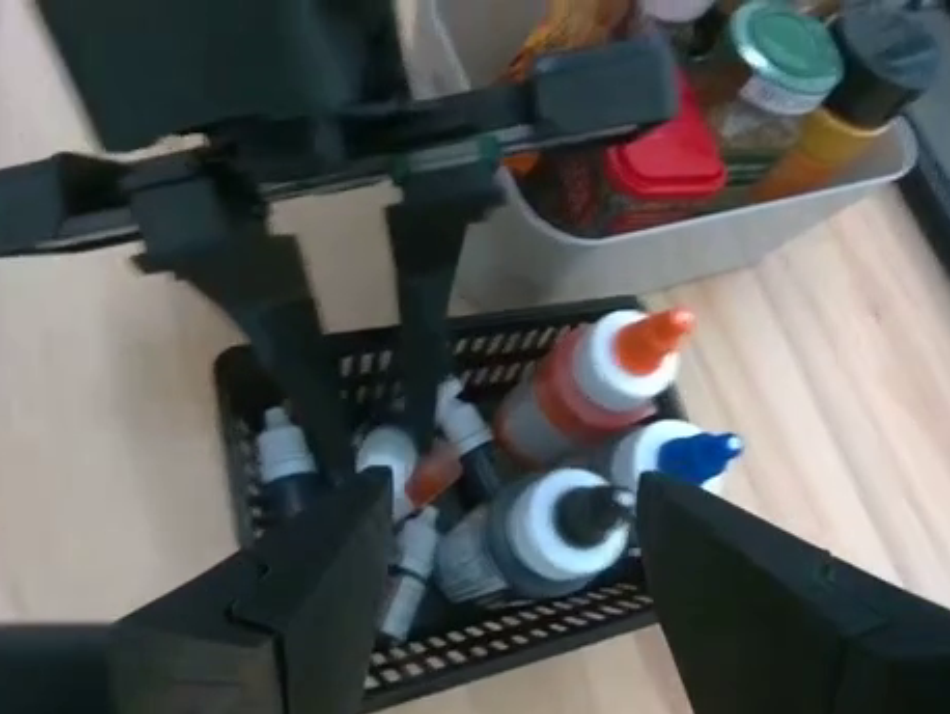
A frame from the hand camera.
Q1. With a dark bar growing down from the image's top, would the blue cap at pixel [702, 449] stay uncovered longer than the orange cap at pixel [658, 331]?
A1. yes

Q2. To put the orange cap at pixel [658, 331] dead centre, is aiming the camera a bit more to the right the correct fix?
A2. yes

